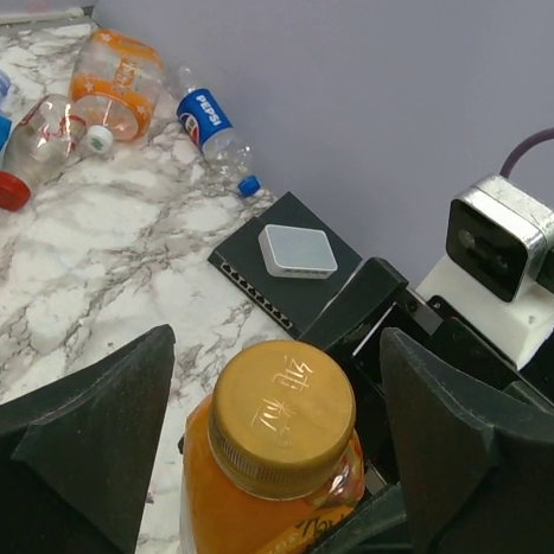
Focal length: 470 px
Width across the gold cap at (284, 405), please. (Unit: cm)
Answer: 4 centimetres.
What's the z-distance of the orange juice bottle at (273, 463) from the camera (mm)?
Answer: 113 millimetres.
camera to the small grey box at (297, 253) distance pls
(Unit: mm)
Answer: 631 millimetres.
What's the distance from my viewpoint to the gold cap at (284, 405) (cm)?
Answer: 12 centimetres.
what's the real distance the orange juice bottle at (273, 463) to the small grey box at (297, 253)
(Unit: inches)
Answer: 21 inches.
